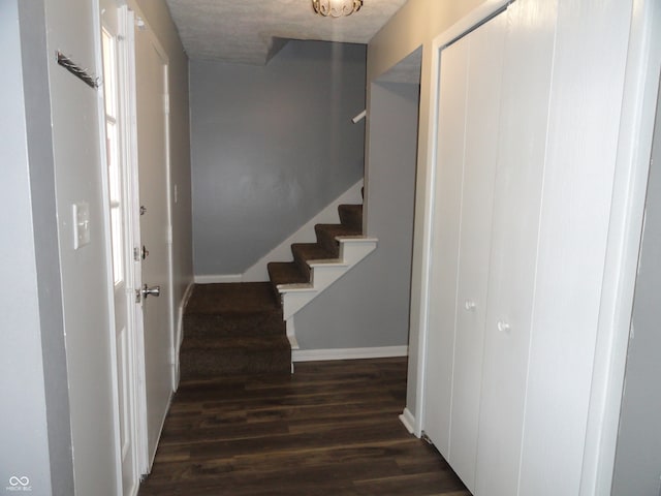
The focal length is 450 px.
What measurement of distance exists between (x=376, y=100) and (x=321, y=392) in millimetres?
2069

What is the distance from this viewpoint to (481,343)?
6.04ft

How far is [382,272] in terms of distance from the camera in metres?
3.52

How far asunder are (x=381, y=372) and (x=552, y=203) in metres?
2.25

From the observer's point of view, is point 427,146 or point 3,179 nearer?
point 3,179

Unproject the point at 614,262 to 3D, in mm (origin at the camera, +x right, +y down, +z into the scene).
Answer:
(723, 38, 1158)

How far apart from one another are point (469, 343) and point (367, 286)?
5.31ft

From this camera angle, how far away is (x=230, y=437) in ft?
8.03

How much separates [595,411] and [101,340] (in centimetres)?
145

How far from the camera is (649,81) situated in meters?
1.07

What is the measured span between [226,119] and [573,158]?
11.3 feet

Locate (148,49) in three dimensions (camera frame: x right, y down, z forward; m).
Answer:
(-0.85, -0.93, 2.13)

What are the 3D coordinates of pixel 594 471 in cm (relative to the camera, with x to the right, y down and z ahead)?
(72, 61, 124)

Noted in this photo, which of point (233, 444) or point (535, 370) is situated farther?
point (233, 444)

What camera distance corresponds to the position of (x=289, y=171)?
4.38 m

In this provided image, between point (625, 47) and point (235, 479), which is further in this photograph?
point (235, 479)

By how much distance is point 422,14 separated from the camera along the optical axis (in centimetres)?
237

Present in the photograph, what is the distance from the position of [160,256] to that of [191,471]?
109cm

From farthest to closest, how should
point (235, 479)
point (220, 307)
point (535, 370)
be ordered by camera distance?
point (220, 307) > point (235, 479) > point (535, 370)

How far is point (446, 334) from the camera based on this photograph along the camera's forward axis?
2174mm

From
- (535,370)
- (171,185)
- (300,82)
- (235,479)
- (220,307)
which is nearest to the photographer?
(535,370)

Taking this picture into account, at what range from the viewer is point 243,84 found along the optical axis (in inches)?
164

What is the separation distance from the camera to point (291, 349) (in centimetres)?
336
